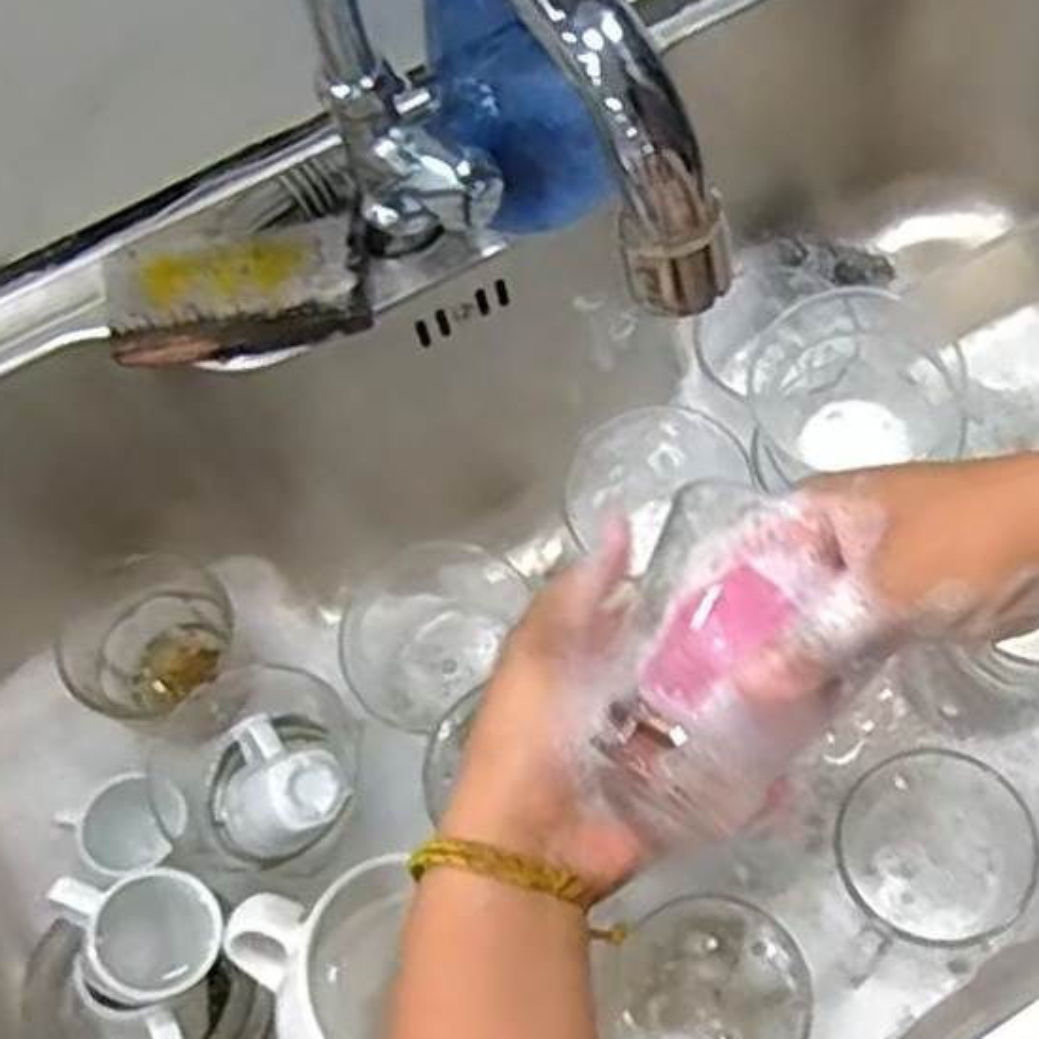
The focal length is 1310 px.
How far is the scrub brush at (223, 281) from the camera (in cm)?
53.9
